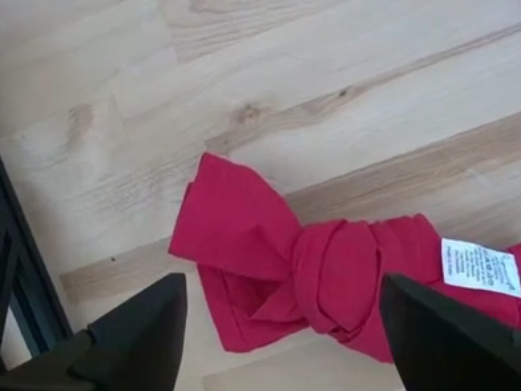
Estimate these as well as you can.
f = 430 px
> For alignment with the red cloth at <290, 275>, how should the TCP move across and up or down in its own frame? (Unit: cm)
Right by 1.2 cm and down by 5.0 cm
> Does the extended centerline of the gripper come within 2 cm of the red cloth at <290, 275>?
Nope
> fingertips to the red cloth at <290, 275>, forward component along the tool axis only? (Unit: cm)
Roughly 10.8 cm
